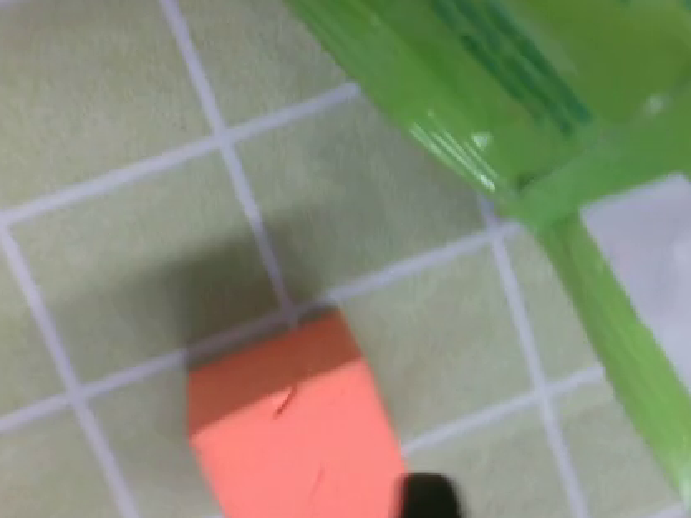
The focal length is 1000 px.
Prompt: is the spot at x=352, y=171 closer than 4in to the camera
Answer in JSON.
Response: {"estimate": false}

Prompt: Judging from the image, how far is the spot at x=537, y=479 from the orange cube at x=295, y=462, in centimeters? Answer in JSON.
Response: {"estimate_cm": 7.1}

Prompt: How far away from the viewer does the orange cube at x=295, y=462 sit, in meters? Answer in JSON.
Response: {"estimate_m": 0.184}

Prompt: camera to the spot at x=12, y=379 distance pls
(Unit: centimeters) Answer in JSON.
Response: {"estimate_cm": 20.3}

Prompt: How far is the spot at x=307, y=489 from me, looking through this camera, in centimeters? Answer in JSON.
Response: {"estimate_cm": 18.6}

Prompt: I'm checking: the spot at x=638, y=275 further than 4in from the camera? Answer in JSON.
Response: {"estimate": true}

